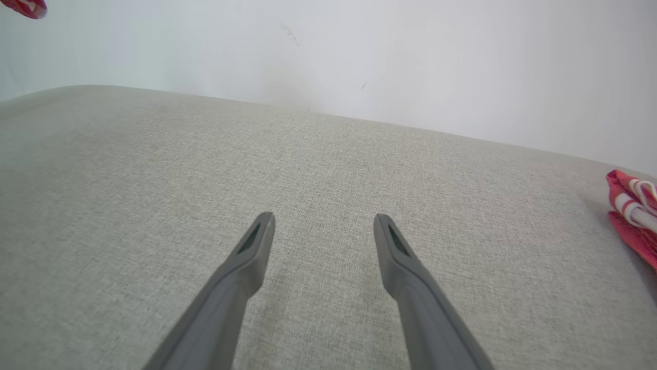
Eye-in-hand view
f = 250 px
distance camera to the spot at pixel (455, 140): 11.9 inches
the spot at pixel (410, 64) ↔ the spot at pixel (455, 140) distance: 9.6 inches
extra depth of the spot at pixel (467, 219) over the spot at pixel (191, 240): 1.2 inches
measured depth of the spot at pixel (181, 278): 5.3 inches
sensor-to-spot at pixel (543, 276) distance: 5.9 inches
